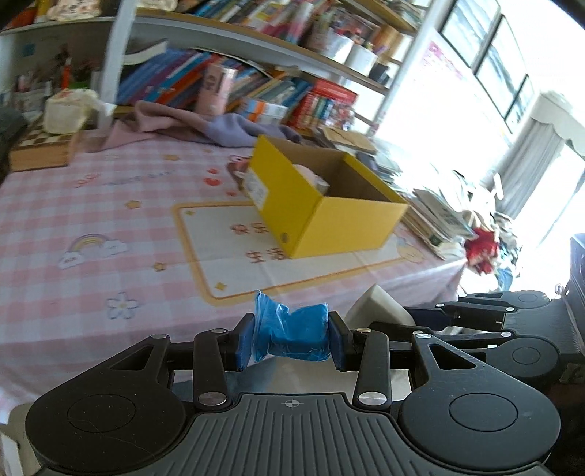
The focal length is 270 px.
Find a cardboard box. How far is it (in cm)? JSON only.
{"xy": [360, 210], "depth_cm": 42.8}
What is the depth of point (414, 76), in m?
1.223
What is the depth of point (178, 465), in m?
0.037
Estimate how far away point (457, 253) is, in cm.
75.9
